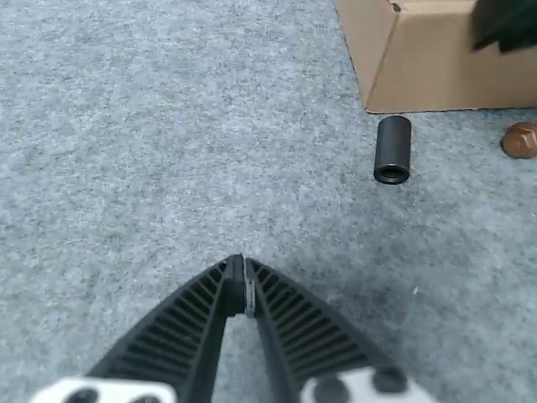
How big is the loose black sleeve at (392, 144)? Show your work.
Real span ≈ 3.8 cm
Edges: (391, 184), (394, 116)
Span in pixels = √((394 − 391)² + (184 − 116)²) = 68 px
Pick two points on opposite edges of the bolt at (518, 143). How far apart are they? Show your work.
Real span ≈ 1.9 cm
Edges: (518, 122), (518, 158)
Span in pixels = 158 − 122 = 36 px
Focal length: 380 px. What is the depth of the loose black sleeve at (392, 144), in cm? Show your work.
Depth = focal length × real span / span in pixels = 380 × 3.8 / 68 = 21.2 cm
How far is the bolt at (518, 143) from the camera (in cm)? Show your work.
Depth = focal length × real span / span in pixels = 380 × 1.9 / 36 = 20.1 cm
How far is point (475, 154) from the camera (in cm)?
21.8
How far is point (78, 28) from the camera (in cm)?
26.9
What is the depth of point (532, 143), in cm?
20.3
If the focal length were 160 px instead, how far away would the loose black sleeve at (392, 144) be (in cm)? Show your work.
Depth = focal length × real span / span in pixels = 160 × 3.8 / 68 = 8.9 cm
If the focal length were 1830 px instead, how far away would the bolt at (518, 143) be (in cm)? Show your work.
Depth = focal length × real span / span in pixels = 1830 × 1.9 / 36 = 96.6 cm
